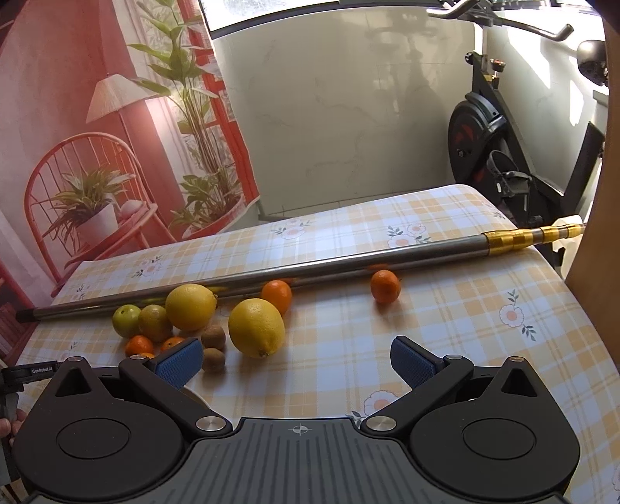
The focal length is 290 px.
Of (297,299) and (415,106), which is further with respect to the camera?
(415,106)

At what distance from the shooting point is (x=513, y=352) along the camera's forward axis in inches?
8.45

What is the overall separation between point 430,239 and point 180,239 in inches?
35.30

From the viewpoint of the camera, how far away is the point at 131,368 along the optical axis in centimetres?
7.7

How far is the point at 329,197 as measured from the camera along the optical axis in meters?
1.461

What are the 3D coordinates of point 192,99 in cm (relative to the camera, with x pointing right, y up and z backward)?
(-39.8, 64.1, -88.3)

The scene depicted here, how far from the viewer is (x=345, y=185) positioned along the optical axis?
55.89 inches

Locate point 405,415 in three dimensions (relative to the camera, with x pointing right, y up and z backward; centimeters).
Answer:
(2.5, -3.4, -6.0)

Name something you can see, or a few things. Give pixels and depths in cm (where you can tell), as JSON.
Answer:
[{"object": "exercise bike", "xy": [492, 147]}, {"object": "big lemon", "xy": [256, 328], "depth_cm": 26.4}, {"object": "long metal pole", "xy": [271, 273], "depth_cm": 34.7}]

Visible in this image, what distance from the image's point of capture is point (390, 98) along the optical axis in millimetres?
1130

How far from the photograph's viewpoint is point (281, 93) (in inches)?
44.39

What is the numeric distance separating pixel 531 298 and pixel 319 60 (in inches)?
49.26

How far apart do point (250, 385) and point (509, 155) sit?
3.318ft

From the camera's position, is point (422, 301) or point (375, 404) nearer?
point (375, 404)

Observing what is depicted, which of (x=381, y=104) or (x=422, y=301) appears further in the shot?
(x=381, y=104)

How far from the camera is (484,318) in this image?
25.4 centimetres

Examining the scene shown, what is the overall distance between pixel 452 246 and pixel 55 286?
94.9 centimetres

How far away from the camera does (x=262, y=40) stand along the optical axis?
96.1 centimetres
